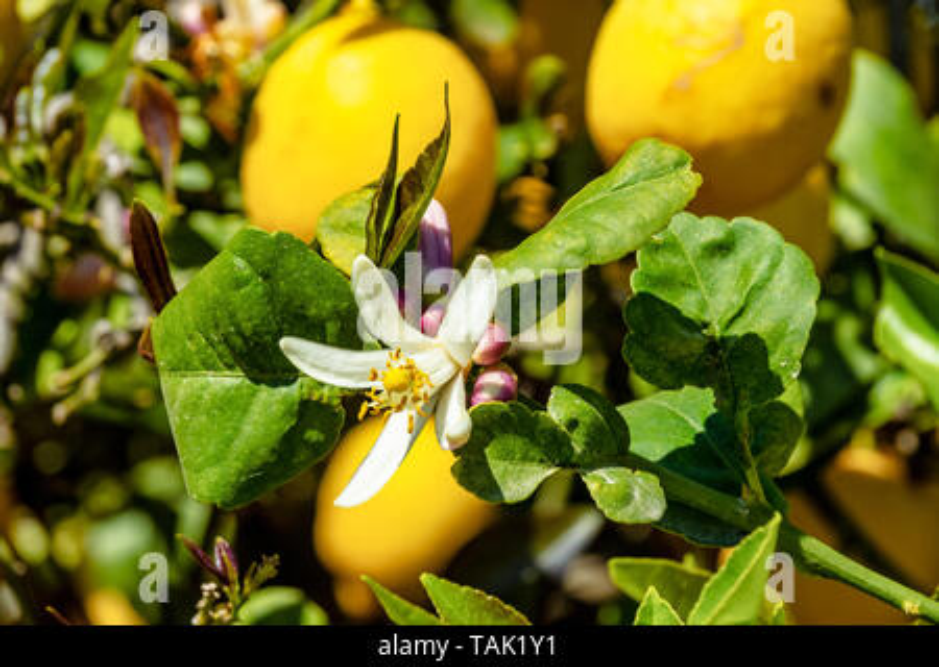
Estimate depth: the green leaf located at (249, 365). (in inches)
Roughly 12.4 in.
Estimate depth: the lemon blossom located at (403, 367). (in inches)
Roughly 12.4 in.
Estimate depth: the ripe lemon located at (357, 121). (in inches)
Roughly 16.0 in.
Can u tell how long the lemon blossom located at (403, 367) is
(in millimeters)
About 50 mm.
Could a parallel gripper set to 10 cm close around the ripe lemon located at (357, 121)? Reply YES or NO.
YES
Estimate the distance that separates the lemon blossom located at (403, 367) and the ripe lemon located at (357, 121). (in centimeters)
The distance is about 10.8 cm.
